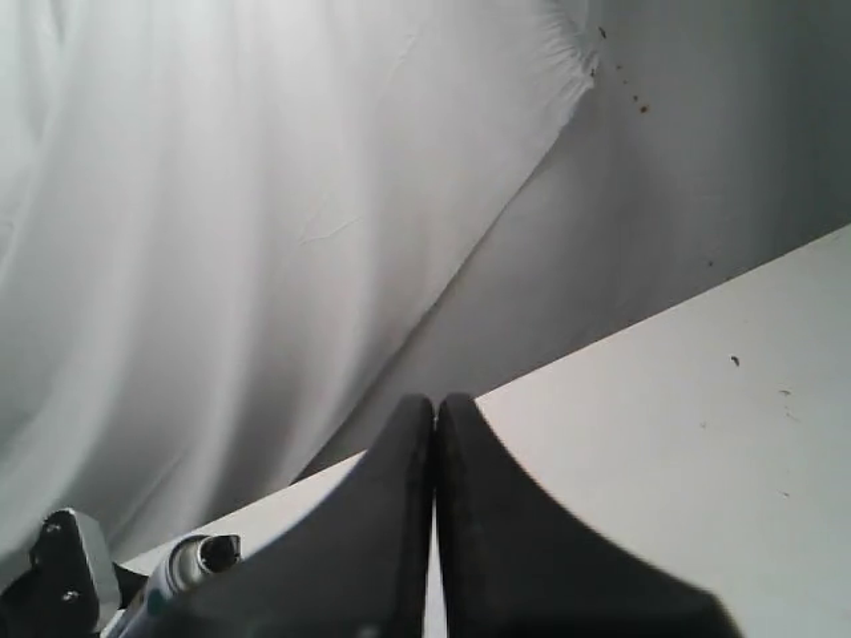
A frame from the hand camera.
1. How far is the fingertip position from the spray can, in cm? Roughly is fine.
It measures 39 cm.
